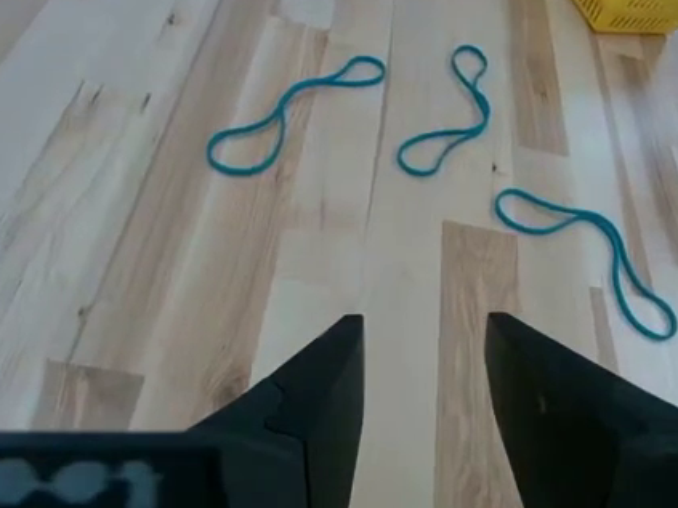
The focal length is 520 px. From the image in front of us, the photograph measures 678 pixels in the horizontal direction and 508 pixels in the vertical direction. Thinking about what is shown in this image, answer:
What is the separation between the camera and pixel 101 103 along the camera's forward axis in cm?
30.5

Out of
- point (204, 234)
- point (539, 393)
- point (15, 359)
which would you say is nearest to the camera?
point (539, 393)

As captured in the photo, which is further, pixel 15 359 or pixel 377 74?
pixel 377 74

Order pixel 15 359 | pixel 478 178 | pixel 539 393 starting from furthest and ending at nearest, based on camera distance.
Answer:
pixel 478 178
pixel 15 359
pixel 539 393

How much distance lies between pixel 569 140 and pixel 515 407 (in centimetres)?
31.5

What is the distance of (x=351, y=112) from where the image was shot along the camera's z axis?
0.332m

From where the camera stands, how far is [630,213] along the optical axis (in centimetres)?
32.5

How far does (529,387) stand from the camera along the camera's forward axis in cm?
8.0

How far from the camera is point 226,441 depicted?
3.8 cm

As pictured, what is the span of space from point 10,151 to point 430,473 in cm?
26.3

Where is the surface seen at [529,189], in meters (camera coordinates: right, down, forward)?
(0.122, -0.041, 0.322)

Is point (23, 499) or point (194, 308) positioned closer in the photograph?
point (23, 499)

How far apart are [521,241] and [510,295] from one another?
0.129 feet

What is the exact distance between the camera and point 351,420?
0.280 feet

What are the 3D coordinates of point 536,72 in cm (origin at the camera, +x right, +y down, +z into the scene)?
(15.2, -14.0, 38.6)

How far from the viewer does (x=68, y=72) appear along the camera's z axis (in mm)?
313

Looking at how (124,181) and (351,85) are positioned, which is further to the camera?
(351,85)

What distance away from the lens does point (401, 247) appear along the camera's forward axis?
0.935ft

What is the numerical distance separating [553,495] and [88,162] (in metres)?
0.278

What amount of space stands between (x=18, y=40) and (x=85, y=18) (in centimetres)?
4.2

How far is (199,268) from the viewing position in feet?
0.859

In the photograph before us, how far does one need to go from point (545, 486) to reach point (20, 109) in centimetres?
31.9

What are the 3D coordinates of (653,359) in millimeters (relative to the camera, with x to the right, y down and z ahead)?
(173, 58, 272)
